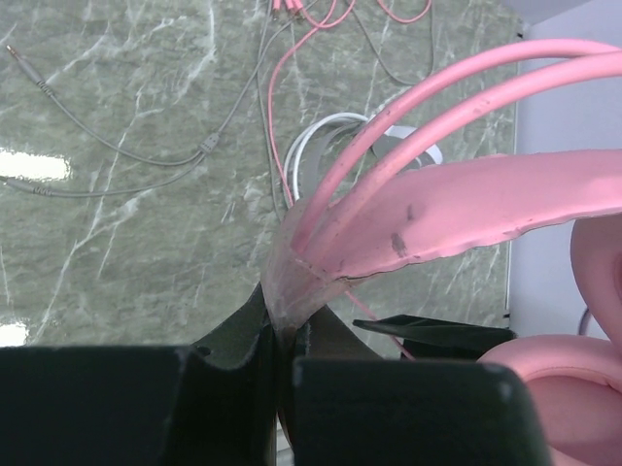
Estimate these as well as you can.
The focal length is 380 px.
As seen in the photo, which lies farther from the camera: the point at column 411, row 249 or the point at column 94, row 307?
The point at column 94, row 307 is farther.
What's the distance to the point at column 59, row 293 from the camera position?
Roughly 36.6 centimeters.
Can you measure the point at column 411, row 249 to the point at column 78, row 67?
That's roughly 40.6 centimeters.
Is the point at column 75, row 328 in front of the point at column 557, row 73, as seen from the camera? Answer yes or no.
No.
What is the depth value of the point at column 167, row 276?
Around 42.0 centimeters.
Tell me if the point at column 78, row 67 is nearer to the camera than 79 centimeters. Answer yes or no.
Yes.
